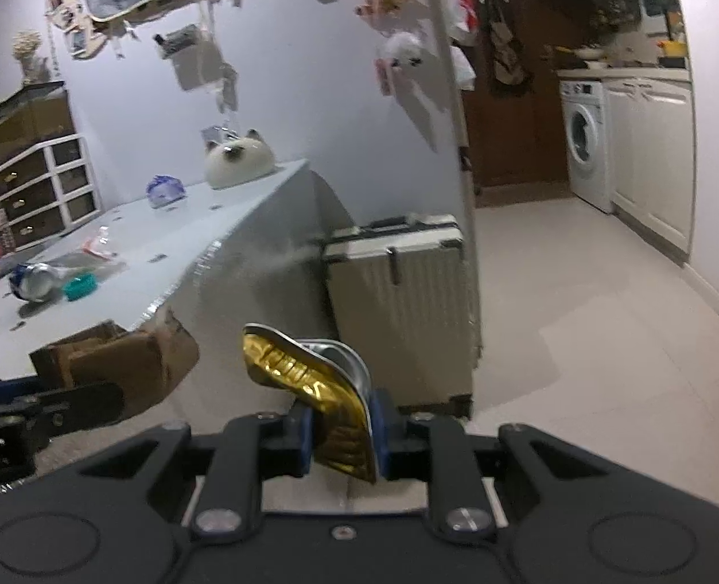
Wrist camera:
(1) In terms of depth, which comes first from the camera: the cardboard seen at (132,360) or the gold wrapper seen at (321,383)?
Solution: Looking at the cardboard seen at (132,360) and the gold wrapper seen at (321,383), the camera sits closer to the gold wrapper.
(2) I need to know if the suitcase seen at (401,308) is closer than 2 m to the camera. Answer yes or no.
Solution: yes
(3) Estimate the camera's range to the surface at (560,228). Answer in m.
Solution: The distance from the camera to the surface at (560,228) comes out to 2.33 m.
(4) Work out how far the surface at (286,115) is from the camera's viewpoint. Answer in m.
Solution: The range from the camera to the surface at (286,115) is 1.09 m.
